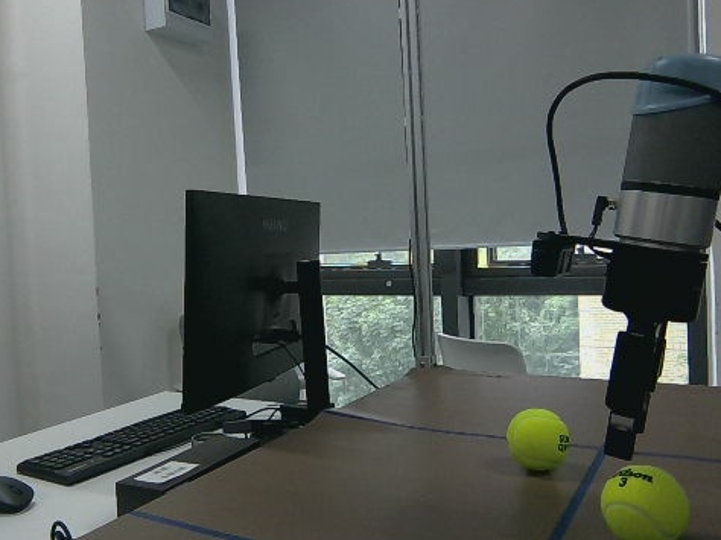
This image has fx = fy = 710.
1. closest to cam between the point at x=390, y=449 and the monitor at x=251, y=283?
point at x=390, y=449
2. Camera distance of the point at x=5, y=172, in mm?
2322
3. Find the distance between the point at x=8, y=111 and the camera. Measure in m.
2.312
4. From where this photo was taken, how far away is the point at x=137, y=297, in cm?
238.6
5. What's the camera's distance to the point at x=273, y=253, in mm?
1212
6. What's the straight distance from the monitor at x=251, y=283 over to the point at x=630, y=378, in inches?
27.3
